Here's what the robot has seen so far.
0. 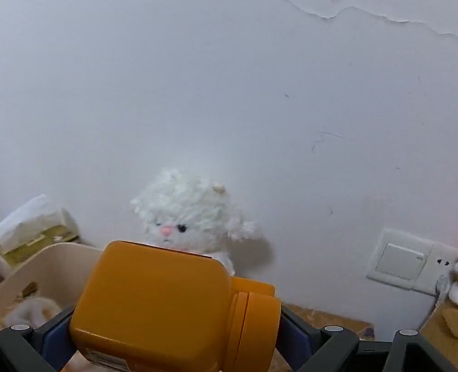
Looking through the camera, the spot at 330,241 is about 48.8 cm away.
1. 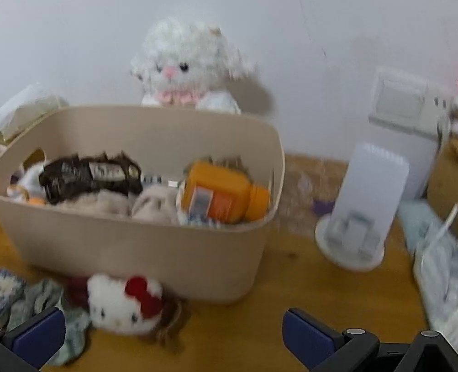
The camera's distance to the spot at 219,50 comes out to 40.5 cm.
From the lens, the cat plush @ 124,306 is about 26.2 cm away.
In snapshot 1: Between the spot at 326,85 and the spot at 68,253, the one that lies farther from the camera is the spot at 326,85.
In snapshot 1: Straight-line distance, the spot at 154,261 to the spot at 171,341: 8.0 cm.
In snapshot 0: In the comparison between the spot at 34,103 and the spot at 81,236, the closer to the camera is the spot at 34,103.
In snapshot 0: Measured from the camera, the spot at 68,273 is 42.1 cm away.
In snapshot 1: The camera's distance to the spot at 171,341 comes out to 28.5 cm.
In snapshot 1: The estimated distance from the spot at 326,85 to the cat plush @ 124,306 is 41.6 cm.
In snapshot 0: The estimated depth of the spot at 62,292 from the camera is 42.5 cm.
